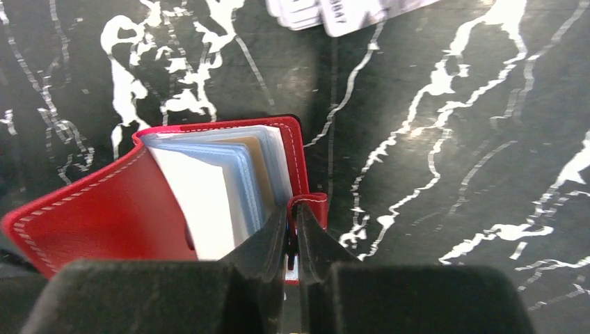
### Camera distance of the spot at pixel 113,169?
4.8 in

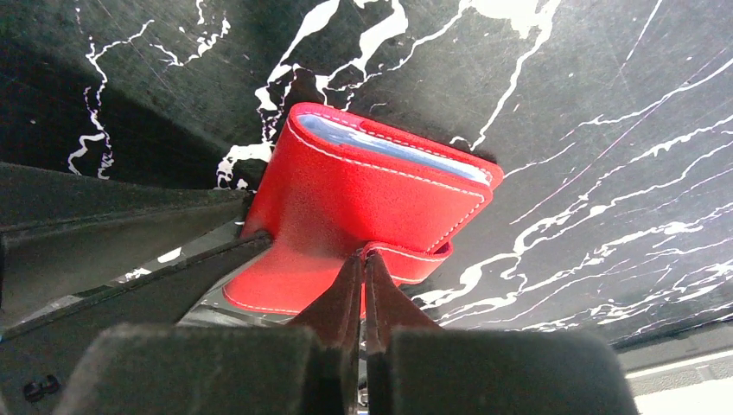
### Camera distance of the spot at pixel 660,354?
13.0 in

